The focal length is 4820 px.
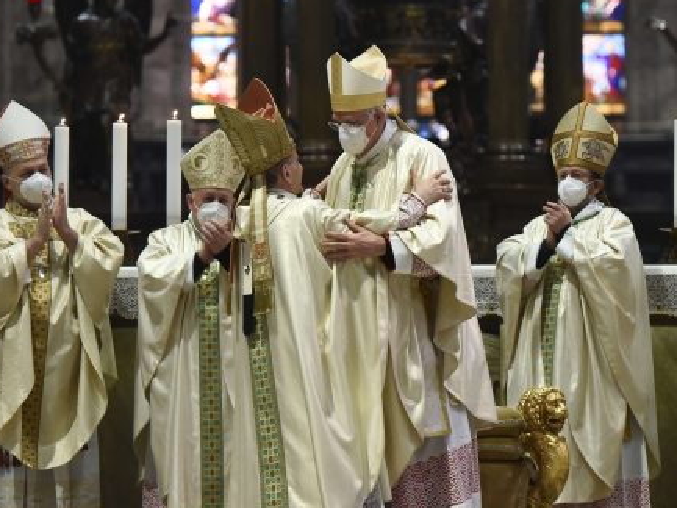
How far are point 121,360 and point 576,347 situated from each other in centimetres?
198

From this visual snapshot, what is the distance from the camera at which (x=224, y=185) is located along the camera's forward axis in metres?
16.5

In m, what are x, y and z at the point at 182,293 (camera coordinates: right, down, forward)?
(-0.54, 0.14, 16.69)

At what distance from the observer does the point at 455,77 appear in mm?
26436

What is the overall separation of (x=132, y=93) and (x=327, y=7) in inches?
301

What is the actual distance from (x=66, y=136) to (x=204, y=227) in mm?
2487

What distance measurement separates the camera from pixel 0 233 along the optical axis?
59.2 ft

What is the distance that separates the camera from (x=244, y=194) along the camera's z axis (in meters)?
15.6

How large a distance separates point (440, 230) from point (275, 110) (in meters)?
0.70

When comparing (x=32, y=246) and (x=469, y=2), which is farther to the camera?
(x=469, y=2)

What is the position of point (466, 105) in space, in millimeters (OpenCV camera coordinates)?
(737, -853, 27702)

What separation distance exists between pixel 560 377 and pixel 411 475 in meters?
2.43

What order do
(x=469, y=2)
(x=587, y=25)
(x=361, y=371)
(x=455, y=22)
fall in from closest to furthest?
(x=361, y=371) < (x=455, y=22) < (x=469, y=2) < (x=587, y=25)

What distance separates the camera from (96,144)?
31.5m

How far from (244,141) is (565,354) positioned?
344cm

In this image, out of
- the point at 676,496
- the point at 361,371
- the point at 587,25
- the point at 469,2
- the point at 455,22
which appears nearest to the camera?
the point at 361,371

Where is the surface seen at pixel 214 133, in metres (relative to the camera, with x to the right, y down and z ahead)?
(-0.43, -0.42, 16.76)

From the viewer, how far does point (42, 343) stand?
709 inches

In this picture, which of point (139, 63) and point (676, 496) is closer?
point (676, 496)

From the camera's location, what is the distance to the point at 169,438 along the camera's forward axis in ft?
53.8

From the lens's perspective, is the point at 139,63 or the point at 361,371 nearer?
the point at 361,371

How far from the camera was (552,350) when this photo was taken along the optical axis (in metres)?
18.2

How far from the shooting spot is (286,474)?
1488cm
